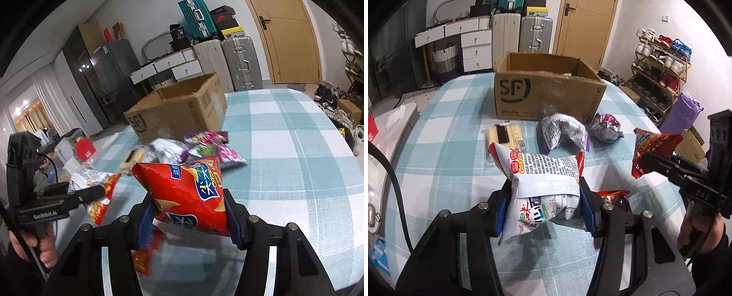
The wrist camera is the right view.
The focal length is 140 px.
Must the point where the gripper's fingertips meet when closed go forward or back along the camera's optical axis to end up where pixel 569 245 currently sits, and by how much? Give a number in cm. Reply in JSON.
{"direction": "forward", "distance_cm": 3.1}

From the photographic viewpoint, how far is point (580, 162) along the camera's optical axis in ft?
0.417

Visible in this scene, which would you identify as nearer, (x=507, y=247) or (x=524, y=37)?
(x=507, y=247)

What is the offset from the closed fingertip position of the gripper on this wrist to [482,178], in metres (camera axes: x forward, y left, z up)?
(0.085, 0.108, -0.025)

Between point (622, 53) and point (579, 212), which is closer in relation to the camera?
point (579, 212)

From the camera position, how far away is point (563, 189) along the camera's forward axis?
3.71 inches

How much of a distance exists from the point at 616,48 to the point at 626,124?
2967 millimetres

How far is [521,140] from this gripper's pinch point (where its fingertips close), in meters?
0.147

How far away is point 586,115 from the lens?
324 millimetres

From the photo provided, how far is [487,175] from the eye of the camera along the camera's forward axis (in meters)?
0.220

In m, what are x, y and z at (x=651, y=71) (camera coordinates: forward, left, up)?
(1.346, -1.465, 0.996)

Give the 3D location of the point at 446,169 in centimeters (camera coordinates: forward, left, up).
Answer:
(21.1, 18.7, -4.8)

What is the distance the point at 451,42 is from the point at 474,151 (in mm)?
2064

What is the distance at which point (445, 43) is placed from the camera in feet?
3.837

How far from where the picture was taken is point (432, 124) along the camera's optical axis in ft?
0.914

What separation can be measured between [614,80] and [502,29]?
74.30 inches

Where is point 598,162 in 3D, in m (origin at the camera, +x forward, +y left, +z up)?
(0.271, -0.107, -0.039)

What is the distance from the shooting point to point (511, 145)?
0.820 feet

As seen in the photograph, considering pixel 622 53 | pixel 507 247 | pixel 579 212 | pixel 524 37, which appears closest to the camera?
pixel 579 212

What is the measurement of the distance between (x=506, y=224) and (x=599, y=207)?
0.061m

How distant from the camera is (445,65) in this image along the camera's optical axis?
4.418 ft

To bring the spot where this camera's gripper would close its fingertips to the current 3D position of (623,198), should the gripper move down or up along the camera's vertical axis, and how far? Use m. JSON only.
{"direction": "down", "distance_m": 0.051}

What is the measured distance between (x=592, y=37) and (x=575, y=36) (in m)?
0.398

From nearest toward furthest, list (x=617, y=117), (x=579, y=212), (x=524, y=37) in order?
(x=579, y=212), (x=617, y=117), (x=524, y=37)

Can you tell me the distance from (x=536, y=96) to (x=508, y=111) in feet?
0.249

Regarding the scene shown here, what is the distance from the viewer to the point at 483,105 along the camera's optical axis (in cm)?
35.3
